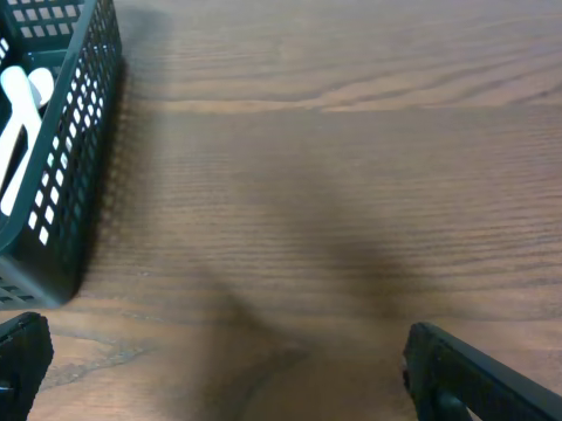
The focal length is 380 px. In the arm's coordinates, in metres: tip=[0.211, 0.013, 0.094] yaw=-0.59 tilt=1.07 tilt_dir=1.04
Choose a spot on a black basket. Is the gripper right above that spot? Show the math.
Black basket: pixel (75, 176)
Where the gripper would land: (249, 415)
Gap right in the picture ~ -0.094 m
Gap up in the picture ~ 0.115 m
Picture right, in the arm's axes = (cos(yaw), sin(yaw)) = (cos(-0.59), sin(-0.59)) = (0.831, -0.556)
Picture up, in the arm's axes = (-sin(yaw), cos(yaw)) = (0.556, 0.831)
Move = gap right * picture right + gap up * picture up = -0.094 * (0.831, -0.556) + 0.115 * (0.556, 0.831) = (-0.014, 0.148) m
New position = tip + move = (0.211, 0.013) + (-0.014, 0.148) = (0.197, 0.161) m
Distance to move = sqrt((-0.014)**2 + 0.148**2) = 0.149 m
Lined up (within 0.02 m)? 0.149 >= 0.02, so no
